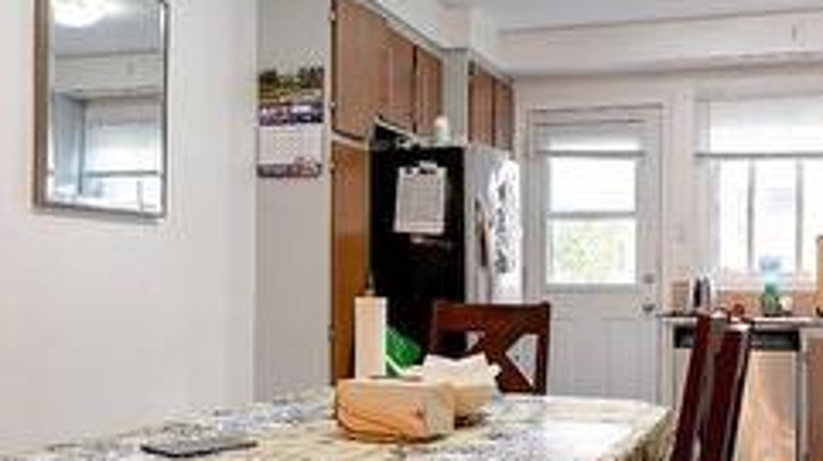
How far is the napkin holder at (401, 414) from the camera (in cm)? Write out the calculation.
Opposite edges: (333, 409), (454, 409)
True span ≈ 22.3 cm
Apparent span = 454 - 333 = 121 px
Focal length ≈ 980 px
Depth = focal length · true span / apparent span = 980 · 22.3 / 121 = 180.6 cm
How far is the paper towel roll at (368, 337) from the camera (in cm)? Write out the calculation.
Opposite edges: (370, 294), (370, 378)
True span ≈ 17.9 cm
Apparent span = 378 - 294 = 84 px
Depth = focal length · true span / apparent span = 980 · 17.9 / 84 = 208.8 cm
